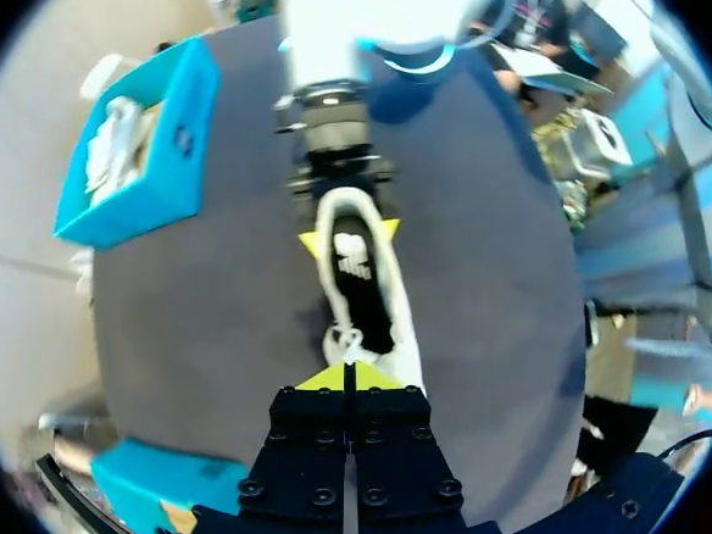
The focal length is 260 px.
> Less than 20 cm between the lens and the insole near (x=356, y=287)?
No
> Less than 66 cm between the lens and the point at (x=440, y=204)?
Yes
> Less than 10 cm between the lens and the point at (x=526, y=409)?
No
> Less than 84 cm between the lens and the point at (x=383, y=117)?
Yes
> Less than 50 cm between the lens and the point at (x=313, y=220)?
Yes
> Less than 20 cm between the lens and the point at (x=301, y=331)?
No
